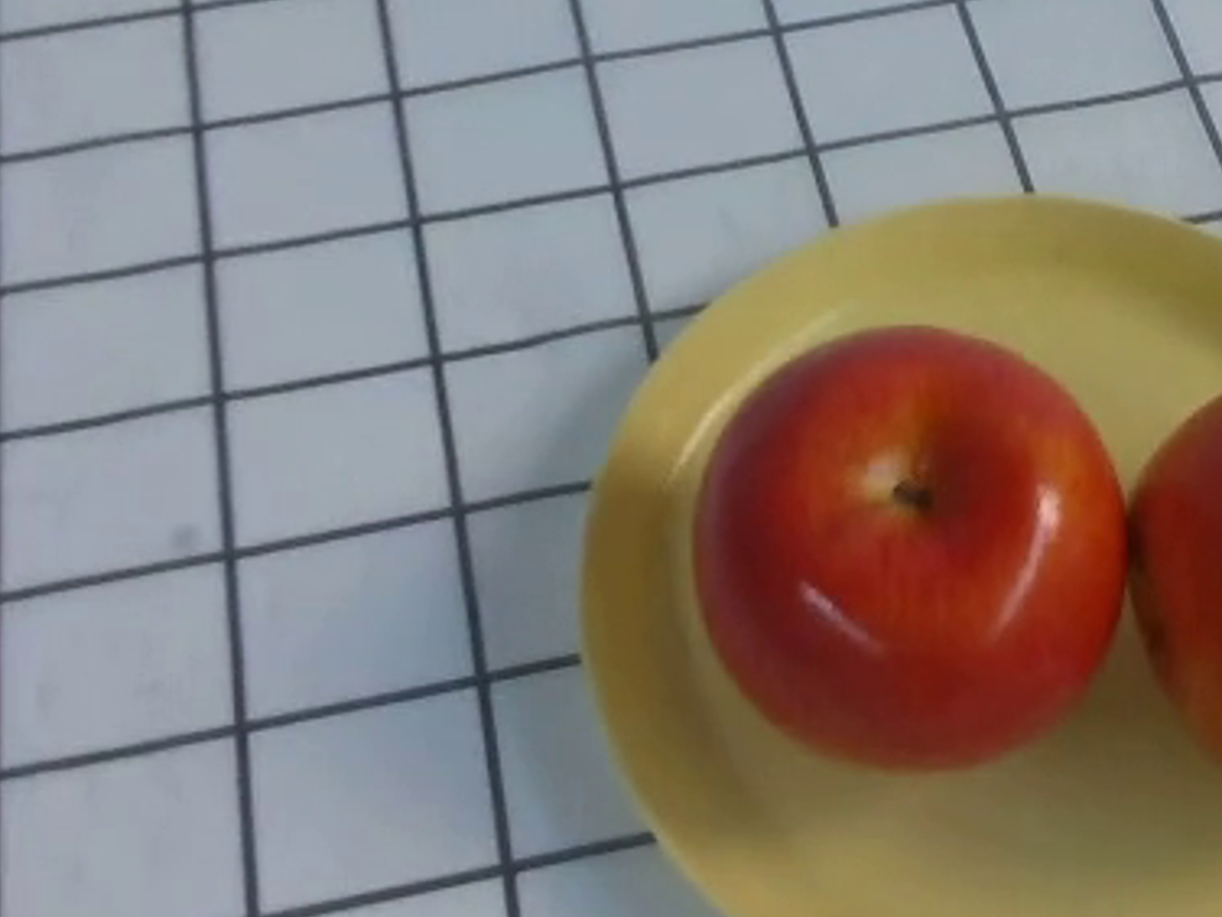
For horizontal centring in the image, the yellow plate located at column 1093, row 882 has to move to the left.
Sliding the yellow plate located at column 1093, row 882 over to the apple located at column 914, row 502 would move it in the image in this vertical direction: up.
